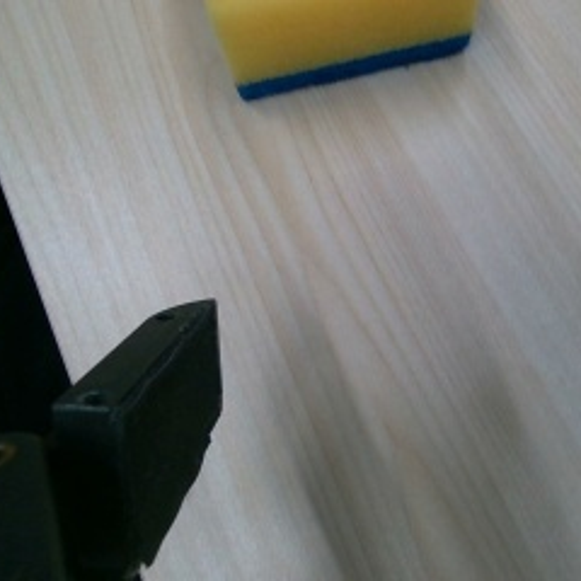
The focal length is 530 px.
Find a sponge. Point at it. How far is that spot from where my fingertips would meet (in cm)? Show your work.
Where the fingertips would meet: at (403, 320), depth ≈ 11.2 cm
Sponge: at (342, 39), depth ≈ 13.7 cm
Ahead = object depth - fingertip depth = 13.7 - 11.2 = 2.5 cm
Right of the fingertips ≈ -1.4 cm
Down from the fingertips ≈ -7.2 cm
Distance = sqrt(ahead^2 + right^2 + down^2) = sqrt(2.5^2 + (-1.4)^2 + (-7.2)^2) = 7.7 cm
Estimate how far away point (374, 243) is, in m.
0.143
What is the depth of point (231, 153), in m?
0.149
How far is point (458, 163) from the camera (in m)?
0.148
